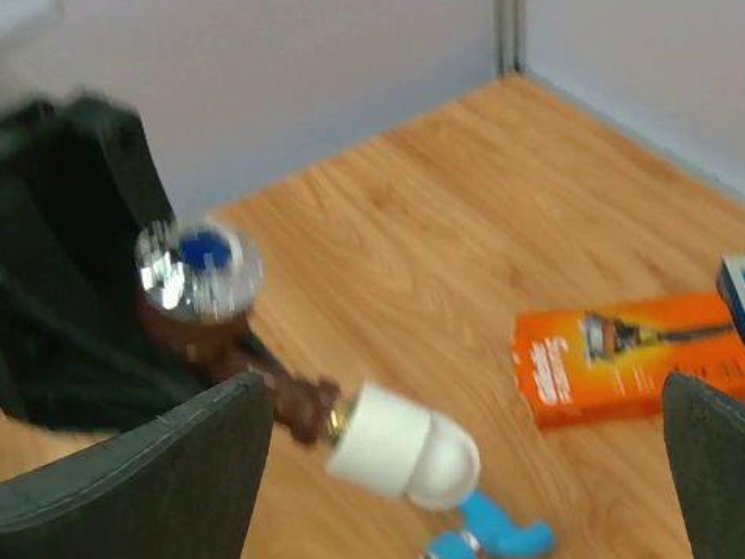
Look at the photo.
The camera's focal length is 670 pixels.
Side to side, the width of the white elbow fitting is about 36 mm.
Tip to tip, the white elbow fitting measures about 58 mm.
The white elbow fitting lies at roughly 249 mm from the camera.
